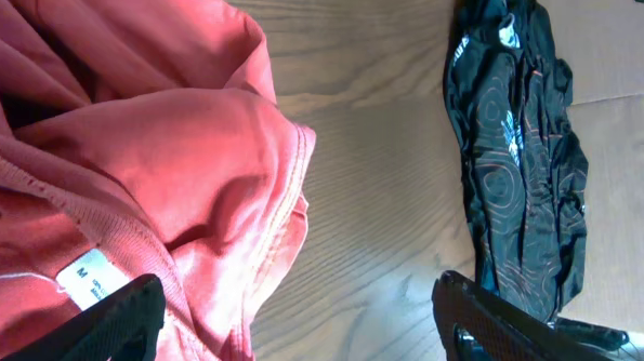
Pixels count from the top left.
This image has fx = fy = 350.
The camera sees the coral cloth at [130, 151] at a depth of 13 cm.
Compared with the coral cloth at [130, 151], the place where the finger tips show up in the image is lower.
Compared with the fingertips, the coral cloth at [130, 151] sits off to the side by 6 cm left.
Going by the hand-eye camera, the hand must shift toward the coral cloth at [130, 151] up.
